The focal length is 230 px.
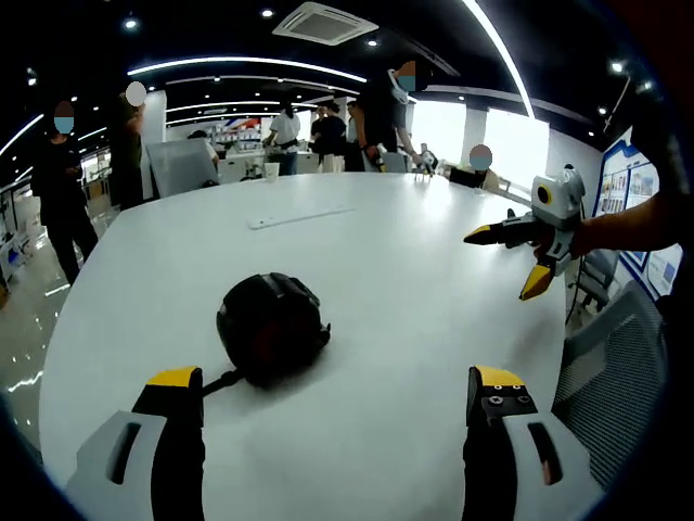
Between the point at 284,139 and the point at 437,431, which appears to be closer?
the point at 437,431

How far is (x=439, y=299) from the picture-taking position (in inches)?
12.11

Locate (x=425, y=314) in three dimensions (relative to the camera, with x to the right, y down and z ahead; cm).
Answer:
(10.8, 6.4, 27.8)

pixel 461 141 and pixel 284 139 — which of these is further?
pixel 461 141

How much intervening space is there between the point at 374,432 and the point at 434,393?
7.0 cm

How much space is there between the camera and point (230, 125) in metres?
4.66

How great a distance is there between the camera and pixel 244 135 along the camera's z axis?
186.24 inches

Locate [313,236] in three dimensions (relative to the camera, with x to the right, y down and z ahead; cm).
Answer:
(-5.8, -5.8, 46.2)

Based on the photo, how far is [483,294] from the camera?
32.1 cm

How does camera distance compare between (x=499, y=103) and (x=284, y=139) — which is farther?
(x=499, y=103)

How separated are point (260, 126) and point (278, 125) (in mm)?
3137

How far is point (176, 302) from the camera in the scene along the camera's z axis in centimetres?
25.8

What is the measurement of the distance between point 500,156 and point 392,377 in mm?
6001

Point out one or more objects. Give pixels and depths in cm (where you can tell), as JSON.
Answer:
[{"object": "mesh chair", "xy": [613, 380]}, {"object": "tape measure", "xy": [272, 327], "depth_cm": 15.4}]

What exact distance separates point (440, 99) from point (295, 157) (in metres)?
4.67

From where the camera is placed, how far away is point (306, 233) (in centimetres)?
47.3

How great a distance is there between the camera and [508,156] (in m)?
3.89

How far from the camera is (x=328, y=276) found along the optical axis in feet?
1.12
